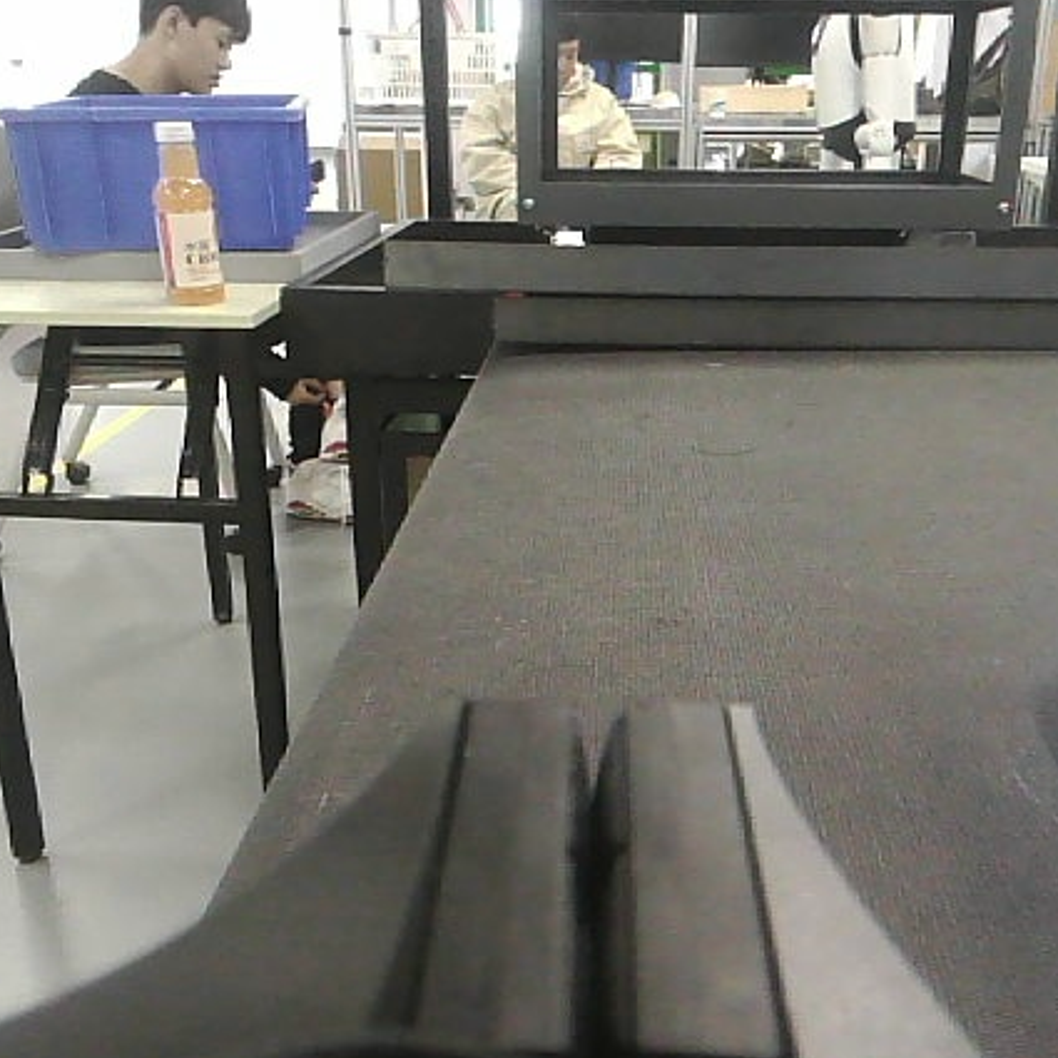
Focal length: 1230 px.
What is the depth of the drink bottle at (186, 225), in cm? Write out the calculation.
Physical size ≈ 18.0 cm
Endpoints: (175, 126), (196, 304)
Size in the image = sqrt((196 - 175)^2 + (304 - 126)^2) = 179 px
Depth = focal length * physical size / size in the image = 1230 * 18.0 / 179 = 123.7 cm
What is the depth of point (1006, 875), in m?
0.361
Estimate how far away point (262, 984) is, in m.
0.070
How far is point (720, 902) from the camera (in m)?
0.084
